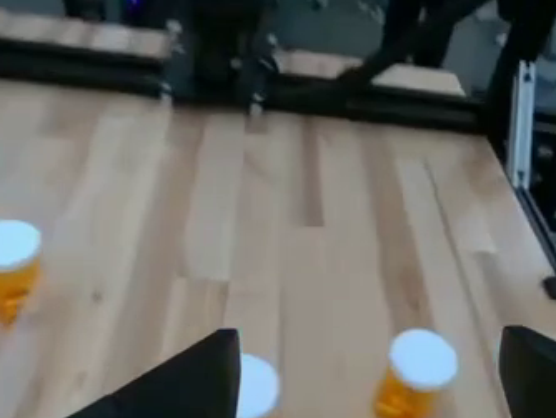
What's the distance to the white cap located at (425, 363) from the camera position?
35.0 centimeters
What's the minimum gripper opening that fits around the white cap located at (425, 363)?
4.4 centimeters
